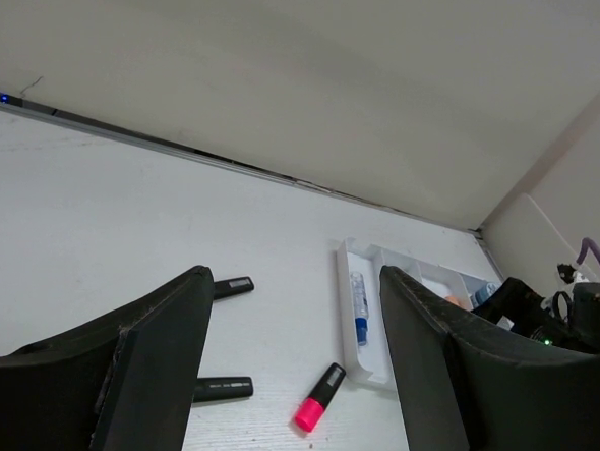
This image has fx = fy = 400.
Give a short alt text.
A robot gripper above a white tabletop with markers and a compartment tray.
How far into the scene is pixel (x=203, y=155), counting from the camera in inches? Round it.
30
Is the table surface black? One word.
No
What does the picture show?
Two dark gripper fingers reach over a white table holding a few pens or markers and a white divided tray.
How far off is the pink highlighter at (x=320, y=397) from whoever took this picture in inches? Round it.
19
From this vantage point, how far off is pixel (x=464, y=30) in inches? Round it.
27
